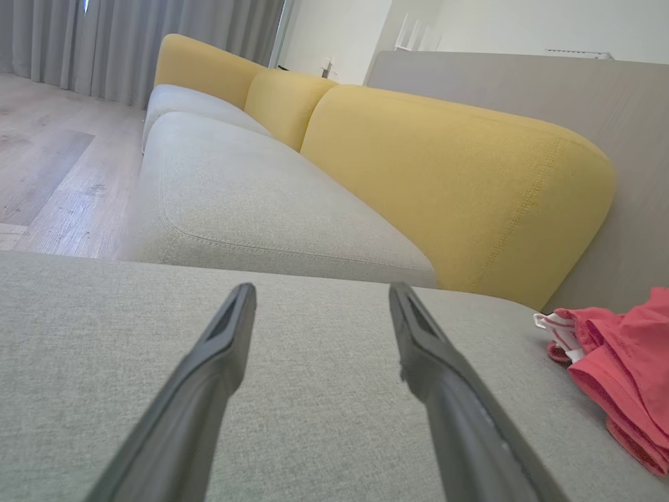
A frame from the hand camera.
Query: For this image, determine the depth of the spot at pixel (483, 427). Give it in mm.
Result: 60 millimeters
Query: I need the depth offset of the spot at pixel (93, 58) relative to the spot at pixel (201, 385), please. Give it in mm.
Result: 2622 millimeters
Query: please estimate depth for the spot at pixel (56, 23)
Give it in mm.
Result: 2484 millimeters
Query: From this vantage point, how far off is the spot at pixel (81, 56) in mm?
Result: 2645 millimeters
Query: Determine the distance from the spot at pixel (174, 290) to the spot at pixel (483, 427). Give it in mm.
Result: 252 millimeters
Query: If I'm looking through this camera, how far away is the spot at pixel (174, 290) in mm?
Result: 261 millimeters
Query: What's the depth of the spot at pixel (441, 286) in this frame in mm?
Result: 760 millimeters
